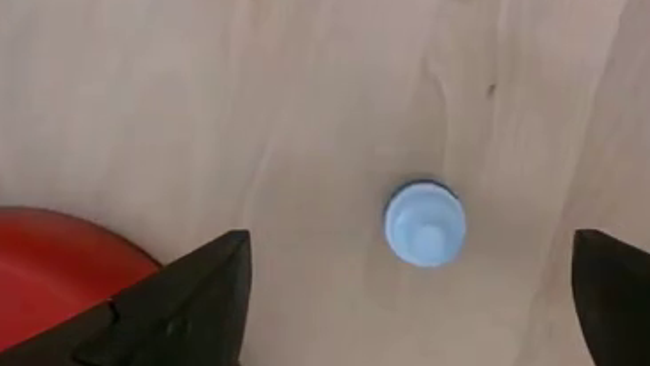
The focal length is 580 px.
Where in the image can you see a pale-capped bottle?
(427, 221)

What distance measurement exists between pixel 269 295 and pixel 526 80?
0.092 meters

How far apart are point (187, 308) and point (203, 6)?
0.352ft

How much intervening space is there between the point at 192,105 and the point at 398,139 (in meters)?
0.058

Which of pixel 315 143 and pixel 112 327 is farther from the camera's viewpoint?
pixel 315 143

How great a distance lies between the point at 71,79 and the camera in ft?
0.535

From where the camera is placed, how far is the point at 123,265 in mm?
155

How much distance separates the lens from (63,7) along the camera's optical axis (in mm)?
162

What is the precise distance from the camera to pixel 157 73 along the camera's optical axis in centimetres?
16.1

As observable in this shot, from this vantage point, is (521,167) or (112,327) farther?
(521,167)

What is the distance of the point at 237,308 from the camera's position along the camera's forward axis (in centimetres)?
9.6

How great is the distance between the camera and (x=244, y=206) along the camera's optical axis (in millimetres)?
162

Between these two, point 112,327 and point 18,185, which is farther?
point 18,185

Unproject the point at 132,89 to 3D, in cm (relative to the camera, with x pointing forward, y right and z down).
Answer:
(16.2, -5.4, -2.6)

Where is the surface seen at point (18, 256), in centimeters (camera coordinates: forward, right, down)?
(14.8, -7.8, 1.9)

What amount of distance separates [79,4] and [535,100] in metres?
0.130

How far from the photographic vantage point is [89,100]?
0.163 m

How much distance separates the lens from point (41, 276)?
0.481ft
